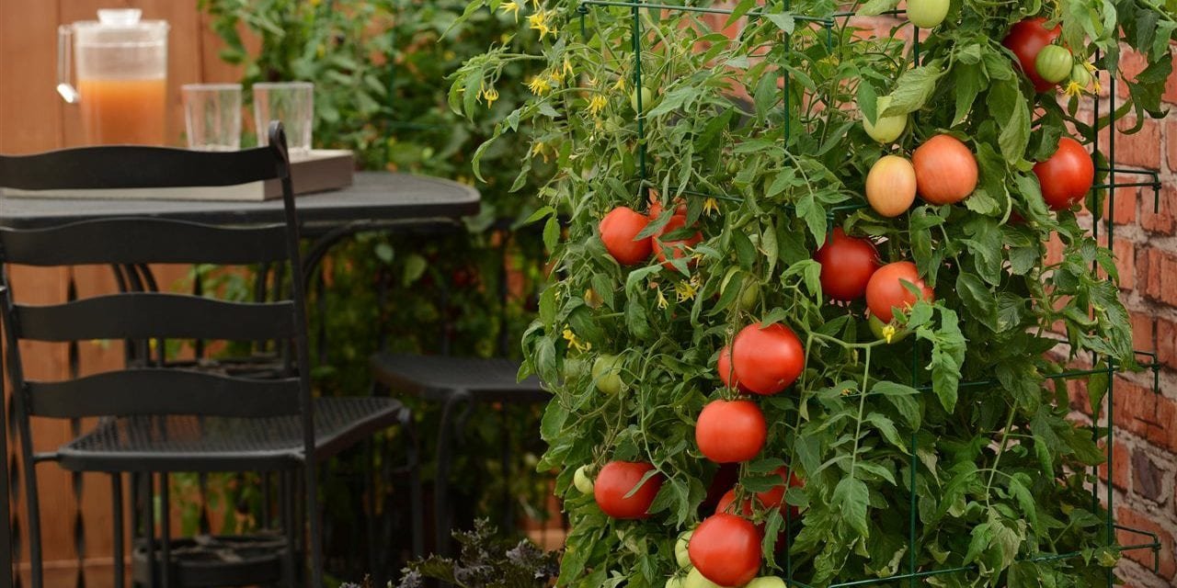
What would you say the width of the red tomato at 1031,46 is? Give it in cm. 7.6 cm
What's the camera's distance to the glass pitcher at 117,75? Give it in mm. 3841 mm
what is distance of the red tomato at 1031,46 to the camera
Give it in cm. 248.2 cm
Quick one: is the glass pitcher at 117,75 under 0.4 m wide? Yes
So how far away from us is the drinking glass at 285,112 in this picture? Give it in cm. 382.7 cm
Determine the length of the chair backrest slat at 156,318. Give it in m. 0.404 m
